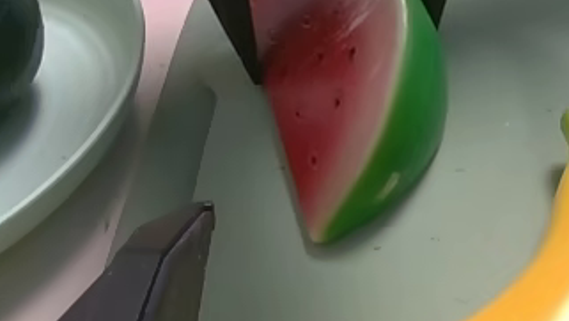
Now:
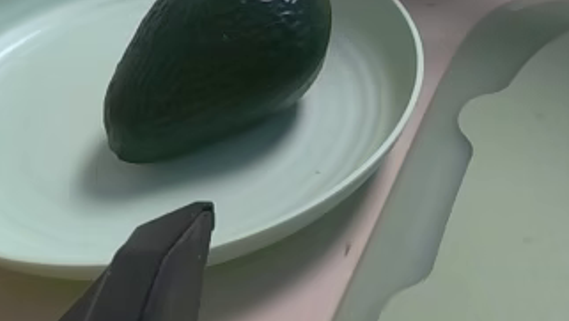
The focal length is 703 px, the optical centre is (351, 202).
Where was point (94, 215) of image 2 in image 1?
out of view
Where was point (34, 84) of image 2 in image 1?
out of view
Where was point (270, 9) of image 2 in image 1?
out of view
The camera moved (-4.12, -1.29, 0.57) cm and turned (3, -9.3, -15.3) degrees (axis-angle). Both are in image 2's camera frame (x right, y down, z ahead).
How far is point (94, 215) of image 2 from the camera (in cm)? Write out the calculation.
Match in image 1: out of view, so can't triangulate
Depth by eye ≈ 23.6 cm
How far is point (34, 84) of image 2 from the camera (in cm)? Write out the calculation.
Match in image 1: out of view, so can't triangulate
Depth by eye ≈ 28.1 cm
